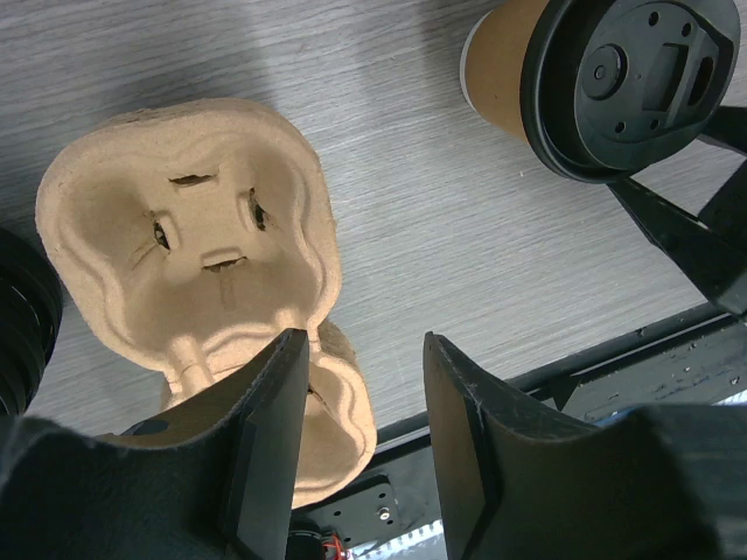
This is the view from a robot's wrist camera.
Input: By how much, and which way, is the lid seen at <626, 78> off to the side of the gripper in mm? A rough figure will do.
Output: Close to 98 millimetres to the right.
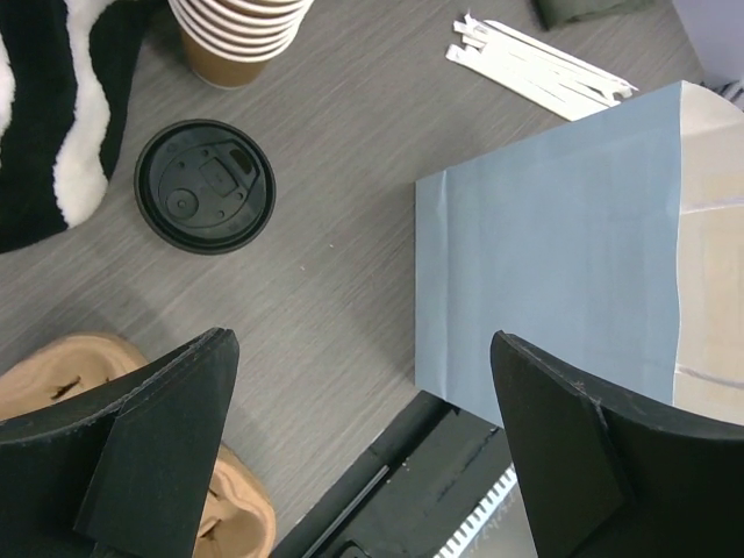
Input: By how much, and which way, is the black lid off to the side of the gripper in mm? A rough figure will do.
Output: Close to 102 millimetres to the left.
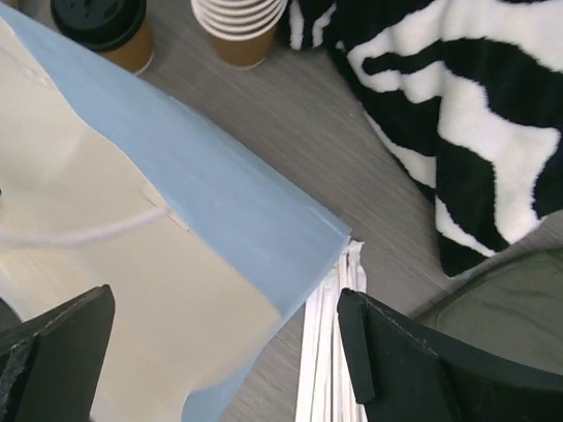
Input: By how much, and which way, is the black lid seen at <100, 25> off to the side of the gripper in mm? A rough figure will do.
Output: Close to 117 millimetres to the left.
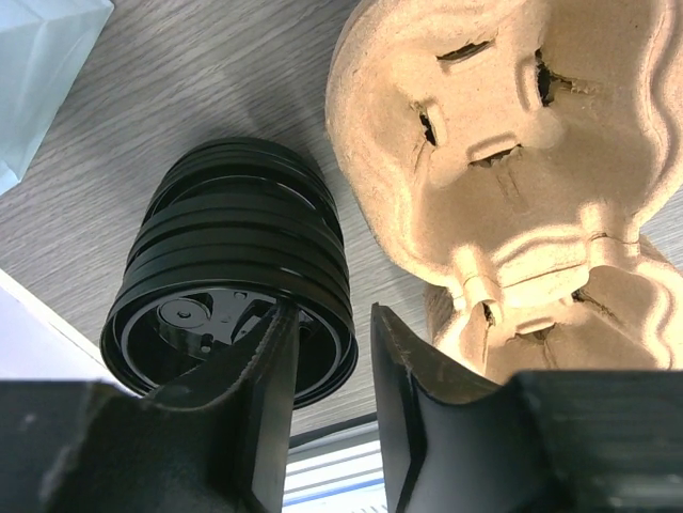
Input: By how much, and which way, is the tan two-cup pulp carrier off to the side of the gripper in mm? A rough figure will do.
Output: Close to 69 millimetres to the right.
